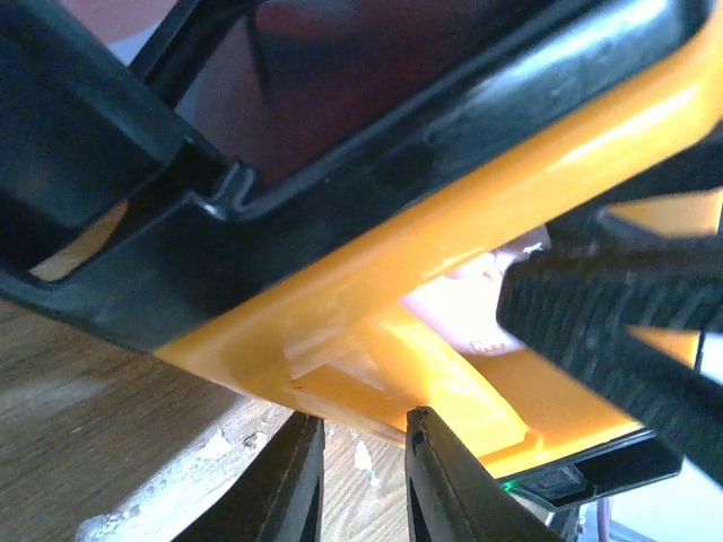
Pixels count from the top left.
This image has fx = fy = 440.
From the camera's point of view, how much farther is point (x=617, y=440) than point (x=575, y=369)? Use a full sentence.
How much farther point (x=617, y=440) is than point (x=575, y=369) from the camera: 5.6cm.
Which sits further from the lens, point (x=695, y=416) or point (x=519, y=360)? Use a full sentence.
In this photo, of point (x=519, y=360) and point (x=695, y=416), the more distant one is point (x=519, y=360).
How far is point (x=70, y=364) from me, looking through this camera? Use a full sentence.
Relative to the camera, point (x=70, y=364) sits at a depth of 7.5cm.
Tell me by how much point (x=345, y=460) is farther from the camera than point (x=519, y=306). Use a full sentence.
With point (x=519, y=306) set to zero depth, point (x=345, y=460) sits at 6.4cm.
